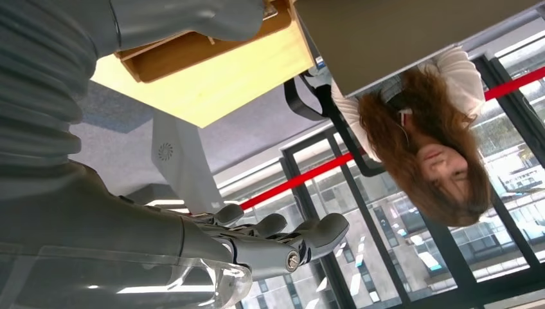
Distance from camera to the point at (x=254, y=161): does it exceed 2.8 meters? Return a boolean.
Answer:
true
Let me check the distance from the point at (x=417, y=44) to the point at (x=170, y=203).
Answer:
3.40 meters
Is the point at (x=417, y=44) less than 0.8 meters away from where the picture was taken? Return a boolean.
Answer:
true
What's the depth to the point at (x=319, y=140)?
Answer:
3.80 meters
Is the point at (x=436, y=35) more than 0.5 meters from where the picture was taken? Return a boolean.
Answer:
false
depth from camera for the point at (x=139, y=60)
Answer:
0.34 meters
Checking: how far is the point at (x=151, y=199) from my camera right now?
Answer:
3.20 meters
